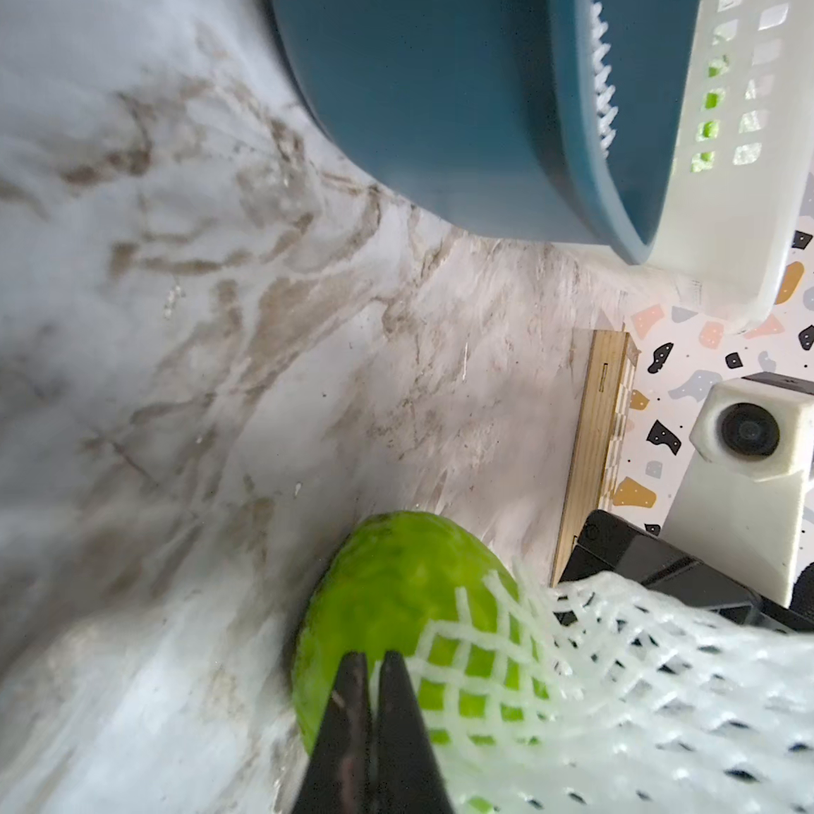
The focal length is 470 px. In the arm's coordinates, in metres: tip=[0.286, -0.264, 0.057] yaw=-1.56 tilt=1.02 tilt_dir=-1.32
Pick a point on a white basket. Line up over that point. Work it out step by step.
White basket: pixel (770, 13)
Spot straight below the gripper: (236, 602)
Offset right in the picture: about 0.160 m
Offset up in the picture: about 0.150 m
Picture right, in the arm's axes = (cos(yaw), sin(yaw)) = (cos(-1.56), sin(-1.56)) = (0.011, -1.000)
Picture up, in the arm's axes = (-sin(yaw), cos(yaw)) = (1.000, 0.011)
Move = offset right * picture right + offset up * picture up = 0.160 * (0.011, -1.000) + 0.150 * (1.000, 0.011) = (0.152, -0.158) m
Target = tip + move = (0.286, -0.264) + (0.152, -0.158) = (0.438, -0.422) m
Length of the move = sqrt(0.152^2 + (-0.158)^2) = 0.219 m
Lined up already (within 0.02 m)? 0.219 >= 0.02, so no
